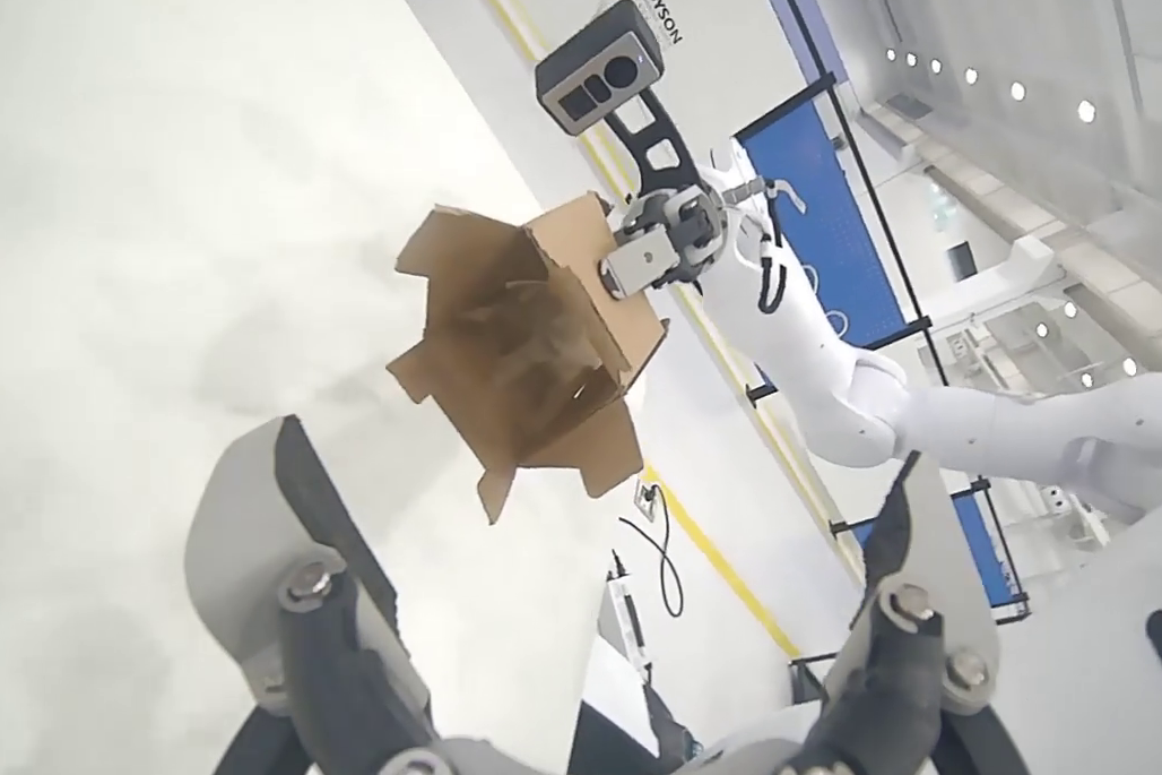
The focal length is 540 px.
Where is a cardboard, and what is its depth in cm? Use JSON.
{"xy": [528, 353], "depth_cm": 31.4}
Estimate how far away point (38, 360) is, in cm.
21.7
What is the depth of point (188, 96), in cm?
31.9
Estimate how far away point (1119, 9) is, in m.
3.437
